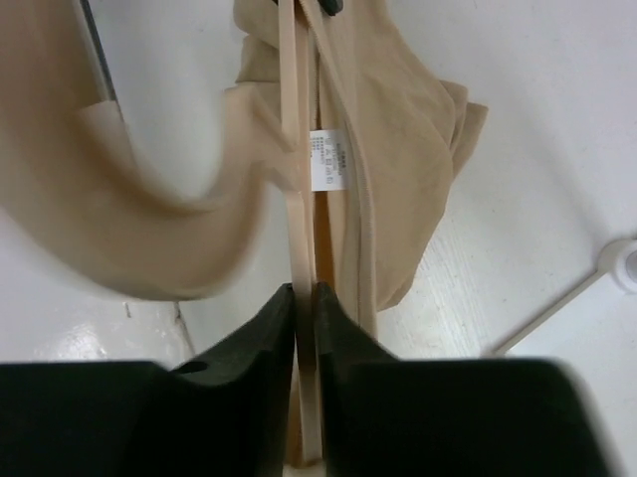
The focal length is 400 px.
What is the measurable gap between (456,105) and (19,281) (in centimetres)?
52.9

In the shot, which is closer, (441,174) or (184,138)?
(441,174)

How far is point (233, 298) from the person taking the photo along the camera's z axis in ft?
1.446

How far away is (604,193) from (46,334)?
0.650 metres

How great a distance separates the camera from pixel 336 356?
0.079m

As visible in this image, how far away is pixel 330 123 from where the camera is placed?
201mm

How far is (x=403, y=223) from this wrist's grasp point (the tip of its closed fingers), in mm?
253

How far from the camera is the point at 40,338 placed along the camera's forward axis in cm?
44.3

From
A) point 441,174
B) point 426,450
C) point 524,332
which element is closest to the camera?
point 426,450

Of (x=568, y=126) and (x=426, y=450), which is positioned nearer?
(x=426, y=450)

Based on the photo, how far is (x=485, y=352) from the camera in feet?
1.417

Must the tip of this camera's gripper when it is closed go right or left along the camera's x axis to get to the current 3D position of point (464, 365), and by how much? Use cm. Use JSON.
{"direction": "right", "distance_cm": 1.8}

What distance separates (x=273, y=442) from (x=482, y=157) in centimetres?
42.3

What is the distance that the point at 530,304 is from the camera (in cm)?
43.2

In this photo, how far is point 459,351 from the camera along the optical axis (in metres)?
0.433

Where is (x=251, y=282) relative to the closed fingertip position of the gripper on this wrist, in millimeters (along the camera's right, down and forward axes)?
(-72, 27, 292)

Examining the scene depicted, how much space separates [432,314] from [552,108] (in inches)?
10.58

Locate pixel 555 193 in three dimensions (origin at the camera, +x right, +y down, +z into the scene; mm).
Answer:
(263, -54, 436)

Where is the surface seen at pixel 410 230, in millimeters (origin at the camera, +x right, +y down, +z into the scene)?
(89, -11, 389)

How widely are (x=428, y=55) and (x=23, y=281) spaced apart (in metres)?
0.530

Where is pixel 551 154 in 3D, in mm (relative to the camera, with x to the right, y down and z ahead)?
(259, -97, 437)

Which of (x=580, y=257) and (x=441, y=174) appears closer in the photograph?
(x=441, y=174)

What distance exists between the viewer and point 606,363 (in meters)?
0.429

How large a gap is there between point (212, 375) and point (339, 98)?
0.164 m

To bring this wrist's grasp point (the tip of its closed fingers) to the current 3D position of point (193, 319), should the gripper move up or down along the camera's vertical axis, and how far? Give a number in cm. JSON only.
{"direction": "down", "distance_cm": 6.9}

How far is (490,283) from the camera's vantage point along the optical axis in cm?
43.4

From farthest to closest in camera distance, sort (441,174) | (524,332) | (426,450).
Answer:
(524,332) → (441,174) → (426,450)
